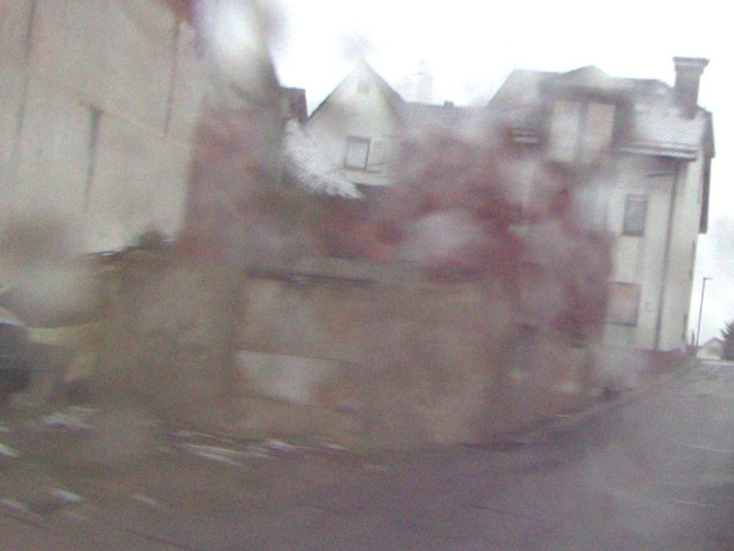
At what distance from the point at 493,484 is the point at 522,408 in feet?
13.9

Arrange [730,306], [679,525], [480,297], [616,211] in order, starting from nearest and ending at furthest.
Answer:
[730,306]
[679,525]
[480,297]
[616,211]

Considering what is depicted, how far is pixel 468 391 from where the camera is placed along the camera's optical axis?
10.6 meters

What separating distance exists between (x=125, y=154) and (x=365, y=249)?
7.39 meters

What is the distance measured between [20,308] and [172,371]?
3.15 metres

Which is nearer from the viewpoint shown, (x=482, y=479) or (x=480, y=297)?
(x=482, y=479)

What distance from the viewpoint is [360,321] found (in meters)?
11.1

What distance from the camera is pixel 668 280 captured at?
2676 centimetres

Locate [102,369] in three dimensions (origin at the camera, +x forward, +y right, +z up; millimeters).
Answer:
(12167, -3399, -1225)

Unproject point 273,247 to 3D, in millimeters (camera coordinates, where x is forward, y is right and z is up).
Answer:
(11604, -1144, 325)

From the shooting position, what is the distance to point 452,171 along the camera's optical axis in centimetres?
1094

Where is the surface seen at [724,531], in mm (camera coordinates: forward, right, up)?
(7096, 3103, -2136)

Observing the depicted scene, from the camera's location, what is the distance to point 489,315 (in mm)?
10968

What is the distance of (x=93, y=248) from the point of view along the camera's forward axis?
16.4 metres

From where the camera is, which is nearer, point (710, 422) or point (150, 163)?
point (710, 422)

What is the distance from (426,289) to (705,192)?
18.7ft

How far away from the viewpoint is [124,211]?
17.1 meters

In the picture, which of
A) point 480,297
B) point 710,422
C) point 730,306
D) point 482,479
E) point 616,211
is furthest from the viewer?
point 616,211

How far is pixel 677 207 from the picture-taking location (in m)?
27.0

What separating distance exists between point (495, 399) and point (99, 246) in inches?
329

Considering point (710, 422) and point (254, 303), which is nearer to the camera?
point (254, 303)

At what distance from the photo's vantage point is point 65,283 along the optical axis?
13626 millimetres

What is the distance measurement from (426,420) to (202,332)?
3176 millimetres
